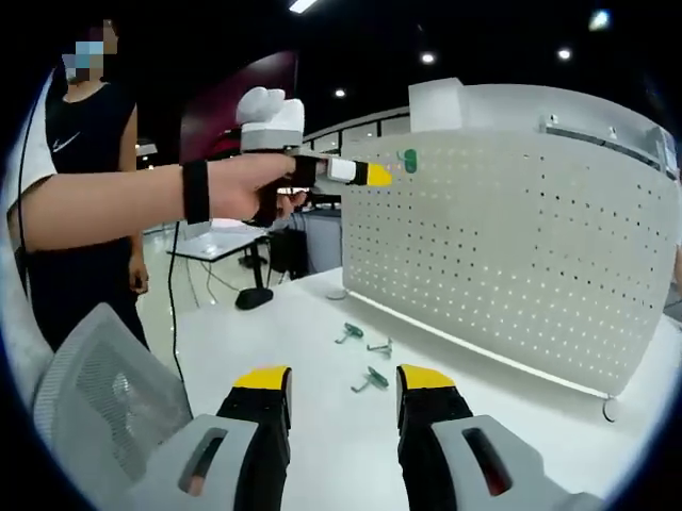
Camera-to-spot at <491, 410> range? Answer in a sentence.
=> By my estimate, the spot at <491, 410> is 21.0 cm from the camera.
Camera-to-table at <320, 426> range? Answer in a sentence.
=> By my estimate, the table at <320, 426> is 22.1 cm from the camera.
Camera-to-spot at <247, 198> range? Answer in a sentence.
=> By my estimate, the spot at <247, 198> is 19.8 cm from the camera.
Camera-to-spot at <257, 210> range? Answer in a sentence.
=> By my estimate, the spot at <257, 210> is 21.5 cm from the camera.
Camera-to-spot at <431, 251> range? Answer in a sentence.
=> By my estimate, the spot at <431, 251> is 38.0 cm from the camera.
Camera-to-spot at <427, 270> range? Answer in a sentence.
=> By my estimate, the spot at <427, 270> is 39.3 cm from the camera.
I wonder if the spot at <272, 103> is further away from the camera than the spot at <373, 309>. Reply YES or NO.
=> NO
